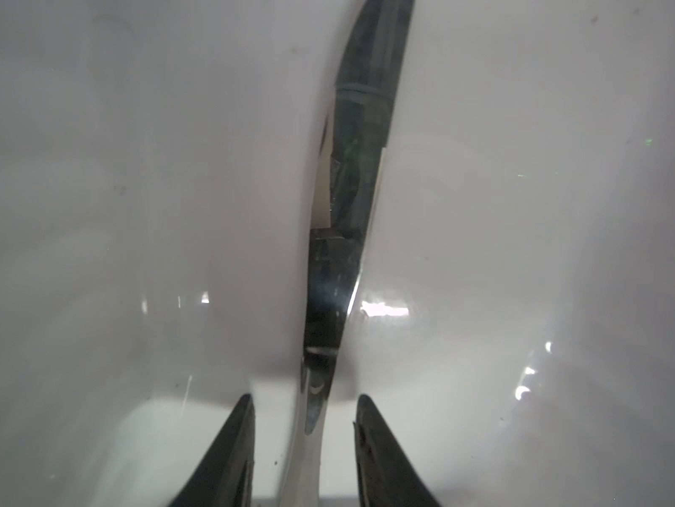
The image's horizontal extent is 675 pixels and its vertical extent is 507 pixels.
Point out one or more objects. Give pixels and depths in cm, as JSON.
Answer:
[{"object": "knife", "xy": [331, 281], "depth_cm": 8.1}]

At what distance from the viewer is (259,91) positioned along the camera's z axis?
2.49 inches

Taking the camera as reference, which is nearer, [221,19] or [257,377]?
[221,19]

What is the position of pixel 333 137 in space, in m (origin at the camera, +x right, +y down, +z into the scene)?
(-0.001, -0.025, 0.067)

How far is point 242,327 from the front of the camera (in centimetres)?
8.6

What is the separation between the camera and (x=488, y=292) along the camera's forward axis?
0.095 m

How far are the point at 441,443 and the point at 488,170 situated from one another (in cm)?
10.1

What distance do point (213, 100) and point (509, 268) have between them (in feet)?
0.305

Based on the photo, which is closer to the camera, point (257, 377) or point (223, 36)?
point (223, 36)

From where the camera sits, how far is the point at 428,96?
70mm

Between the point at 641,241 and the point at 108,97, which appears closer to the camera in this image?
the point at 108,97

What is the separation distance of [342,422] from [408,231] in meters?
0.071

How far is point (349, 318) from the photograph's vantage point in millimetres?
90

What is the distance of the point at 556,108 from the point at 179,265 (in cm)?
10.4

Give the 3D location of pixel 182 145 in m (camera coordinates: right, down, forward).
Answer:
(-0.037, -0.024, 0.064)

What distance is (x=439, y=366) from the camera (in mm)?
105

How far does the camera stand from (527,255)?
0.091m

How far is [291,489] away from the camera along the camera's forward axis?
0.114 meters
